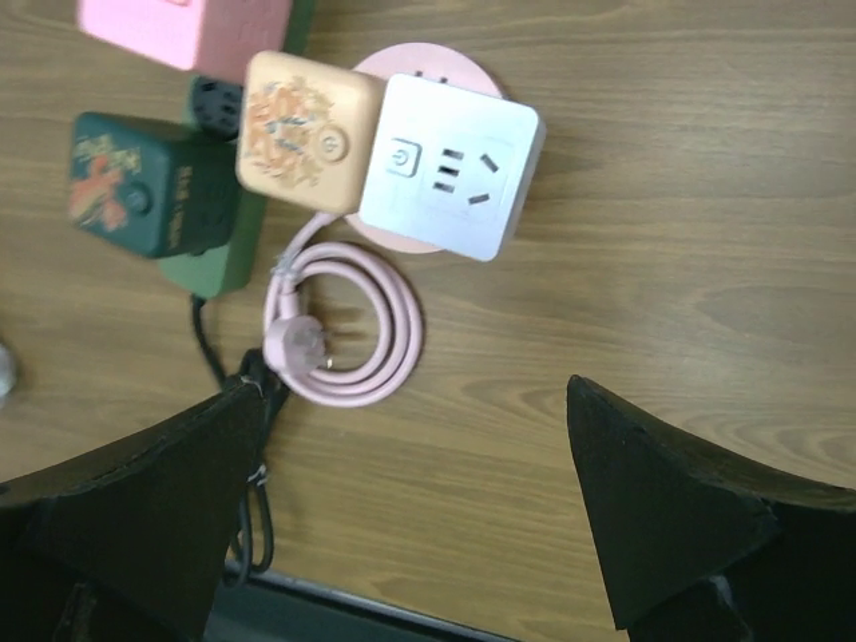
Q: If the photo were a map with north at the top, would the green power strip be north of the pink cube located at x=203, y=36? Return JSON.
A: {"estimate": "no"}
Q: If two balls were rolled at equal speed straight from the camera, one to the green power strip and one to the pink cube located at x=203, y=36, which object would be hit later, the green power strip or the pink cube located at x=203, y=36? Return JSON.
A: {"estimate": "the green power strip"}
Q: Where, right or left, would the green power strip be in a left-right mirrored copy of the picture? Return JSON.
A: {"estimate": "right"}
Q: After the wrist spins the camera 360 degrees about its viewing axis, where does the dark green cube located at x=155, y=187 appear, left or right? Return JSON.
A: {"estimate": "left"}
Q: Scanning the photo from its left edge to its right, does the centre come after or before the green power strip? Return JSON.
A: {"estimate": "after"}
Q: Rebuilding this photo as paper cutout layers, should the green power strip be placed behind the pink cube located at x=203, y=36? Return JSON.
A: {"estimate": "yes"}
